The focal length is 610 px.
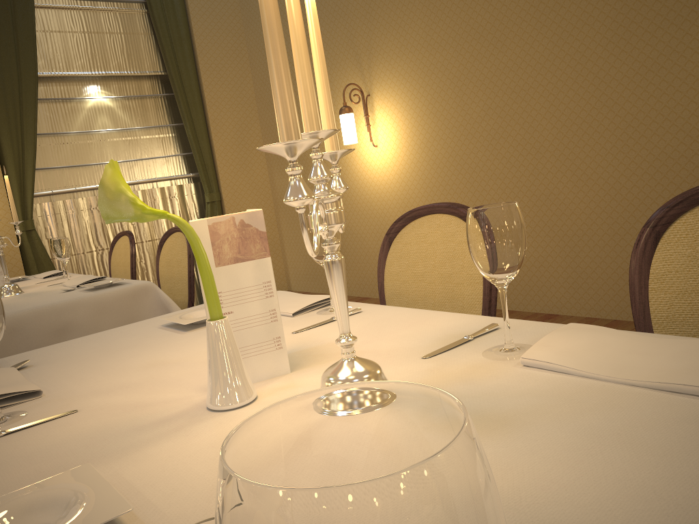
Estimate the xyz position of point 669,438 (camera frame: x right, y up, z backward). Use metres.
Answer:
(0.32, -0.17, -0.60)

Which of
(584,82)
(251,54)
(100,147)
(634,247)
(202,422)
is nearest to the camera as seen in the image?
(202,422)

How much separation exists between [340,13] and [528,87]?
191 centimetres

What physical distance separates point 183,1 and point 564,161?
3.99 meters

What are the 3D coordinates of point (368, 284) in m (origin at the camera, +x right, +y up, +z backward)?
(0.17, -0.20, -5.34)

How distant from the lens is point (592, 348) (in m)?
0.83

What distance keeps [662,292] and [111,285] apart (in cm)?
224

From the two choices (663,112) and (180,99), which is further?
(180,99)

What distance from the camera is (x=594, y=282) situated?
144 inches

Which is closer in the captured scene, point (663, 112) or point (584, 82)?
point (663, 112)

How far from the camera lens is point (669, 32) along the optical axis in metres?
3.04

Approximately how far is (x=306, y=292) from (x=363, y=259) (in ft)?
3.37

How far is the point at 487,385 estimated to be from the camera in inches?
31.9

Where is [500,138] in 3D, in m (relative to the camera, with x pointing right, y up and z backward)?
(0.99, 0.81, -3.95)

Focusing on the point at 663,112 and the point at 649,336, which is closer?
the point at 649,336

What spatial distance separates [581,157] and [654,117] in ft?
1.53

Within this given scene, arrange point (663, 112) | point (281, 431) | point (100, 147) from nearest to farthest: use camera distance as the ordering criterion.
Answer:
point (281, 431) → point (663, 112) → point (100, 147)

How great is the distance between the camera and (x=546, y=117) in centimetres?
367

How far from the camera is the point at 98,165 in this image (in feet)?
17.9

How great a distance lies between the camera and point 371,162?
16.3 feet

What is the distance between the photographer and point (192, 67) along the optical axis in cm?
576

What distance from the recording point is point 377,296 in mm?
5283

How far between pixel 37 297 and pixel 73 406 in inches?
73.8
